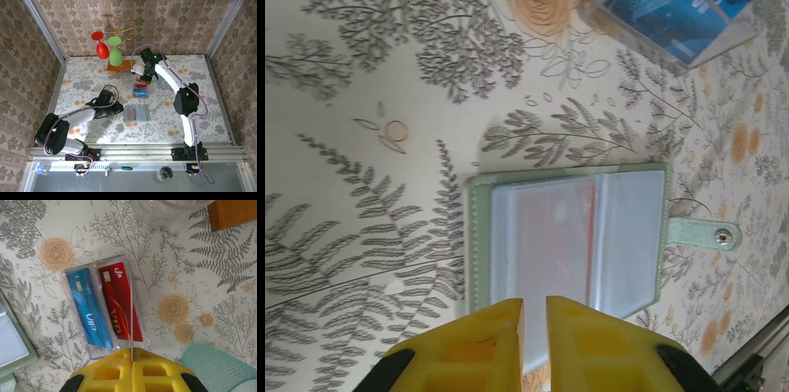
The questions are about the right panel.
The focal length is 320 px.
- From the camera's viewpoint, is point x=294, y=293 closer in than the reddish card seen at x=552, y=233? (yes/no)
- Yes.
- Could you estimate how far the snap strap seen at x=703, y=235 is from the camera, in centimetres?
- 23.2 cm.
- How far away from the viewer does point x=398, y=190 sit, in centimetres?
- 11.5 cm.
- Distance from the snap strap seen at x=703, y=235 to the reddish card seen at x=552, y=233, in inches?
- 5.6 in.
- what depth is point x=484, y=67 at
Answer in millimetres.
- 129 mm.
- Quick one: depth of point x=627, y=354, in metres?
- 0.063 m.
